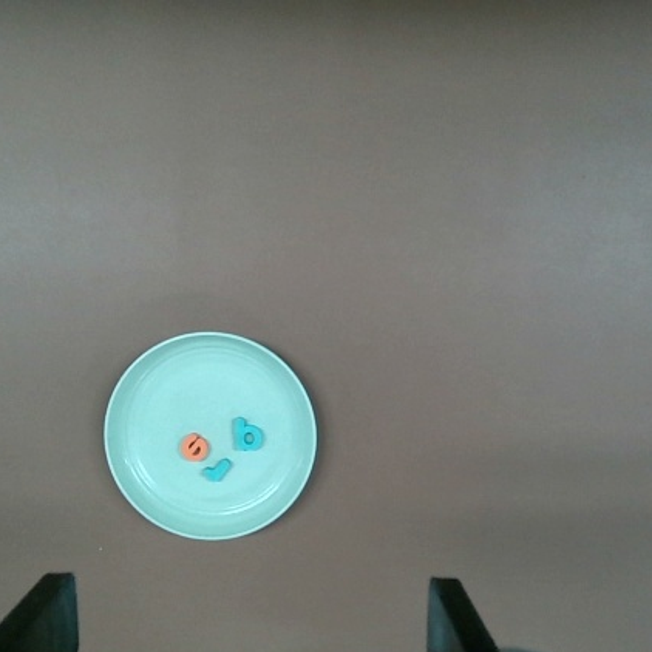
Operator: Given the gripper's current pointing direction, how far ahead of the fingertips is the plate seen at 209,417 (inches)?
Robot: To be level with the plate seen at 209,417, the gripper must still advance 16.3 inches.
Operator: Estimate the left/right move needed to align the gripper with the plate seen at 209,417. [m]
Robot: The lateral move that lines the hand up with the plate seen at 209,417 is 0.070 metres to the left.
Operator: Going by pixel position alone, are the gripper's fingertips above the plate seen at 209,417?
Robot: No.
